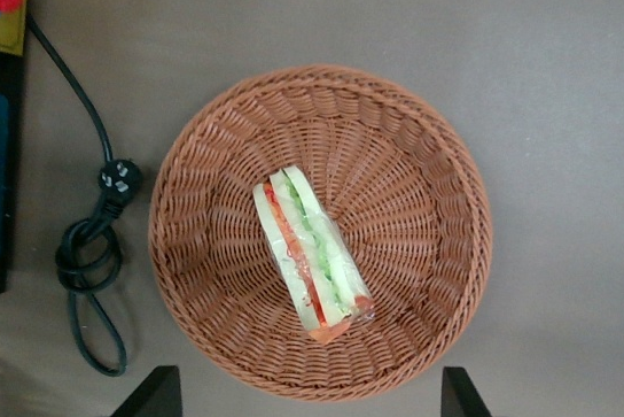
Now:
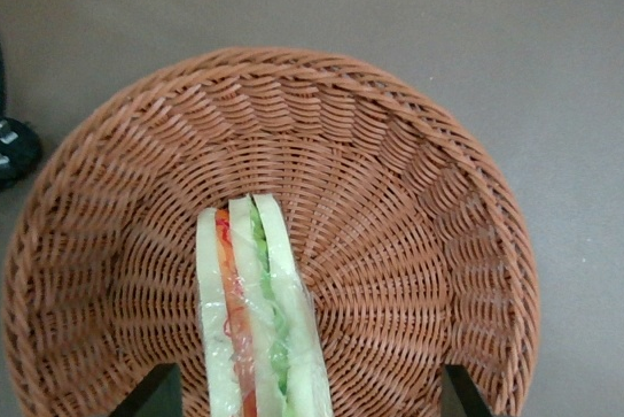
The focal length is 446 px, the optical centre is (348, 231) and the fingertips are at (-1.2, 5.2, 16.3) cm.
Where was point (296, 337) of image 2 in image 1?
[330, 248]
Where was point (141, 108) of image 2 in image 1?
[201, 133]
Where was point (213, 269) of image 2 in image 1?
[271, 221]
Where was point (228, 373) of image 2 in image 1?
[296, 276]
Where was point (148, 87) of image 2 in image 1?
[202, 119]
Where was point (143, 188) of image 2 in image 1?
[213, 182]
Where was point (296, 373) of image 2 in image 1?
[334, 267]
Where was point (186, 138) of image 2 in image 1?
[231, 142]
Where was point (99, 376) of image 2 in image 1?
[219, 307]
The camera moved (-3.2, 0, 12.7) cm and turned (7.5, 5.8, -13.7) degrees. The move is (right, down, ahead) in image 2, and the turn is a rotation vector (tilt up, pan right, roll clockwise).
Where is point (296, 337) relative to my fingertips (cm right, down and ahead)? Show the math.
Same point in image 1: (330, 248)
Lens distortion: small
Corrected for the turn = (330, 248) rotated by (-7.5, -5.8, 13.7) degrees = (274, 297)
Disparity in y = 297 - 337 = -40 px
Pixels from centre = 297 - 231 = 66 px
Depth = (focal length * move down - pixels from centre * move ahead) / disparity = (446 * 0 - 66 * 12.7) / (-40) = (0 - 838.2) / (-40) = -838.2 / (-40) = 21.0 cm
Right of the camera = (x - centre x) * depth / focal length = (296 - 348) * 21.0 / 446 = -2.4 cm
Down from the camera = (y - centre y) * depth / focal length = (337 - 231) * 21.0 / 446 = 5.0 cm
Offset = (right, down, depth) - fingertips = (-2.4, 5.0, 21.0) - (-1.2, 5.2, 16.3) = (-1.2, -0.2, 4.7) cm
Between the fingers? no
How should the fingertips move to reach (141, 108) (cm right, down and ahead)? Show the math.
Same point in image 1: (201, 133)
Lens distortion: small
Corrected for the turn = (201, 133) rotated by (-7.5, -5.8, 13.7) degrees = (175, 152)
Disparity in y = 152 - 108 = 44 px
Pixels from centre = 152 - 231 = -79 px
Depth = (focal length * move down - pixels from centre * move ahead) / disparity = (446 * 0 - (-79) * 12.7) / 44 = (0 - (-1003.3)) / 44 = 1003.3 / 44 = 22.8 cm
Right of the camera = (x - centre x) * depth / focal length = (141 - 348) * 22.8 / 446 = -10.6 cm
Down from the camera = (y - centre y) * depth / focal length = (108 - 231) * 22.8 / 446 = -6.3 cm
Offset = (right, down, depth) - fingertips = (-10.6, -6.3, 22.8) - (-1.2, 5.2, 16.3) = (-9.4, -11.5, 6.5) cm
Between the fingers? no
